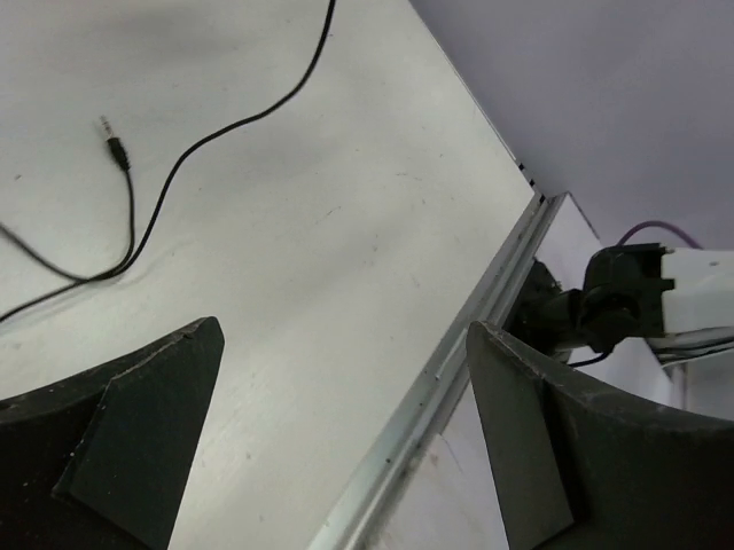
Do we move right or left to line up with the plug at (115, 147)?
left
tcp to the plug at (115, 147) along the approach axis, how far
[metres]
0.16
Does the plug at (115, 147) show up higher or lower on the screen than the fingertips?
higher
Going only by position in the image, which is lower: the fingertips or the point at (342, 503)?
the point at (342, 503)
